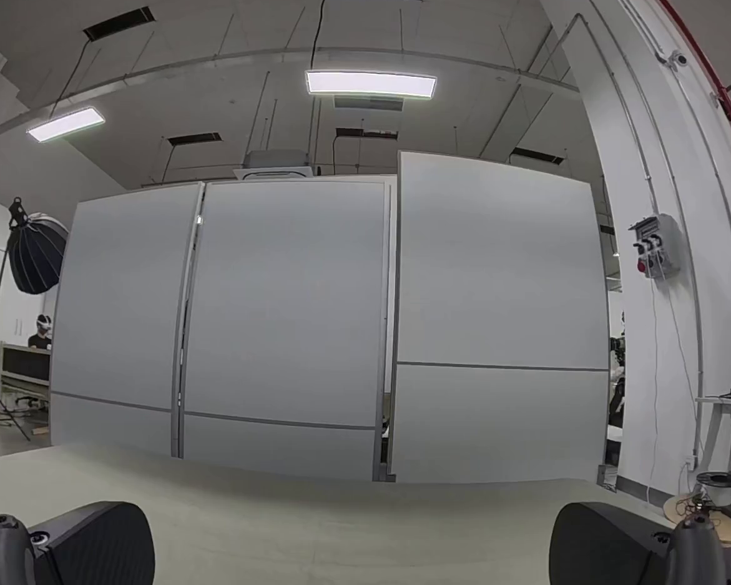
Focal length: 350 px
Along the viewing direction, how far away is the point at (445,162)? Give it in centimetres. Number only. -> 182.9
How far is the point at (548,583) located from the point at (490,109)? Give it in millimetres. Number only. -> 6922
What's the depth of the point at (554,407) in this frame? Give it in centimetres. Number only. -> 155.0
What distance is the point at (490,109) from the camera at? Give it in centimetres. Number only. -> 580.9
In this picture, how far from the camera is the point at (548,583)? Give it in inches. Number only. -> 17.4
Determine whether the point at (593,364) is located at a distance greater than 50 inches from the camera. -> Yes
